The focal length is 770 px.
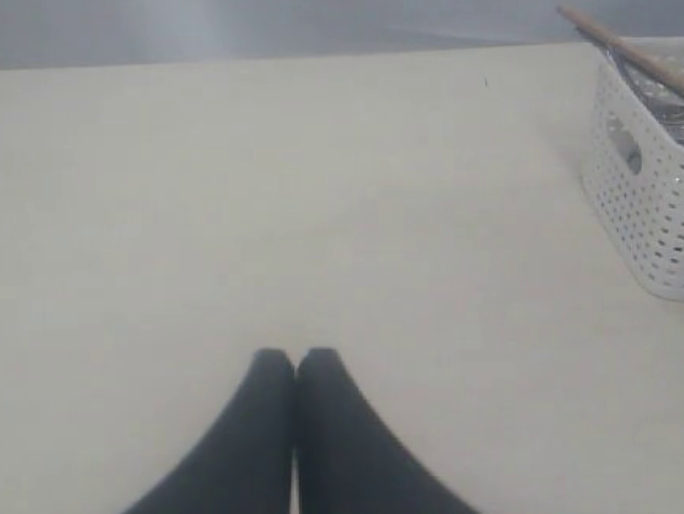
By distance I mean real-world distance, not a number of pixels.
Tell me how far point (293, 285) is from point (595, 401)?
0.159 metres

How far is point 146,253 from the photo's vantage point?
43.9 cm

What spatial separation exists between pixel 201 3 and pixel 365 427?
0.631m

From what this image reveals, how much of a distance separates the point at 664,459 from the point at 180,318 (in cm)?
23.0

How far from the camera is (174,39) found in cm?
68.1

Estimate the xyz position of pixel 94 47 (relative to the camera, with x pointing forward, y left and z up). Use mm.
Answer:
(674, 222, 187)

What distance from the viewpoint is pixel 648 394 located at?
1.194ft

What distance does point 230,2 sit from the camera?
66.6 centimetres

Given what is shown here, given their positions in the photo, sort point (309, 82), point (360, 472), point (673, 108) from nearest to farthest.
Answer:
point (360, 472) → point (673, 108) → point (309, 82)

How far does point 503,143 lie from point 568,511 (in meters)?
0.296

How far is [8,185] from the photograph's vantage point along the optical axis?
1.622 ft

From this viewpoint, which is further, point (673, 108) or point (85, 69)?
point (85, 69)

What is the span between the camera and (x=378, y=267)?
433 millimetres

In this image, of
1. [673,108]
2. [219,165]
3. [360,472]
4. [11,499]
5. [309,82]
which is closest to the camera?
[360,472]

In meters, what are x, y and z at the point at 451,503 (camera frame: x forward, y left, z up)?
(0.075, -0.010, -0.023)

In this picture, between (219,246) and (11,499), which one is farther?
(219,246)

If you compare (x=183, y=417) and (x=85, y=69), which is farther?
(x=85, y=69)

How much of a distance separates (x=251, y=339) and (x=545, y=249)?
0.591ft

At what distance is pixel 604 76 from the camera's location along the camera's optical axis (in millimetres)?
434

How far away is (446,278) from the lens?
42.7cm

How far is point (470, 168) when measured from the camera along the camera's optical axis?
520mm

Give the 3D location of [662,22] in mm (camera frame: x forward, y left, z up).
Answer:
(744, -304, 223)

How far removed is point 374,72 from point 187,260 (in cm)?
28.8
